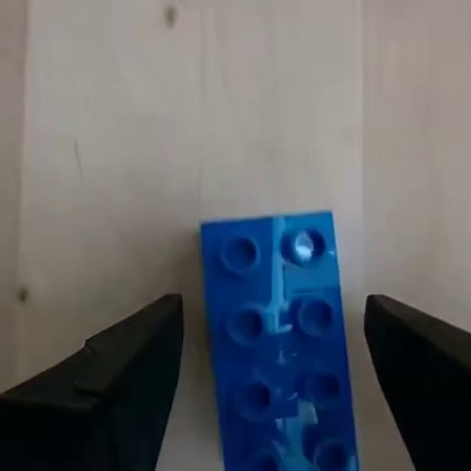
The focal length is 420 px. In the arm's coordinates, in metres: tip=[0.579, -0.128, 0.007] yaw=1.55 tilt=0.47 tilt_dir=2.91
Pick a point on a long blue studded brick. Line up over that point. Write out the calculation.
Long blue studded brick: pixel (280, 343)
Going straight down, the gripper lands at: (281, 309)
Error right in the picture: about -0.004 m
Error up in the picture: about -0.006 m
Picture right, in the arm's axes = (cos(yaw), sin(yaw)) = (cos(1.55), sin(1.55)) = (0.021, 1.000)
Picture up, in the arm's axes = (-sin(yaw), cos(yaw)) = (-1.000, 0.021)
Move = error right * picture right + error up * picture up = -0.004 * (0.021, 1.000) + (-0.006) * (-1.000, 0.021) = (0.006, -0.004) m
New position = tip + move = (0.579, -0.128) + (0.006, -0.004) = (0.585, -0.132) m
Distance to move = sqrt(0.006^2 + (-0.004)^2) = 0.007 m
Lined up before the move (within 0.02 m)? 0.007 < 0.02, so yes
